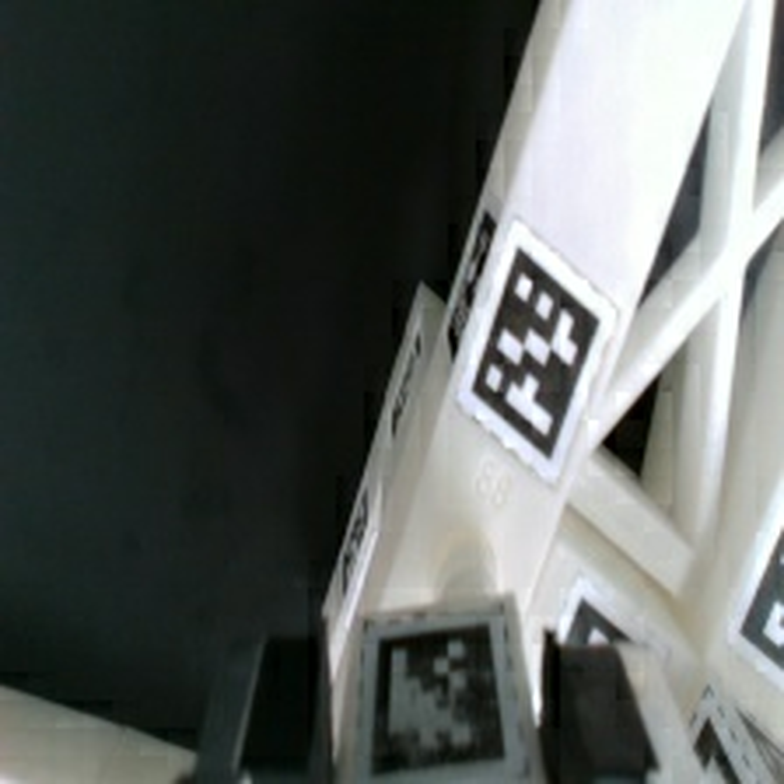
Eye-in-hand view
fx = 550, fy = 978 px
Input: Am I right that the black-and-white square tag @ column 544, row 334 is wider than 6 centimetres? True or false?
Output: false
Input: What's the distance from my viewpoint to the black-and-white square tag @ column 544, row 334? Round it. Spell it out.
Output: twelve centimetres
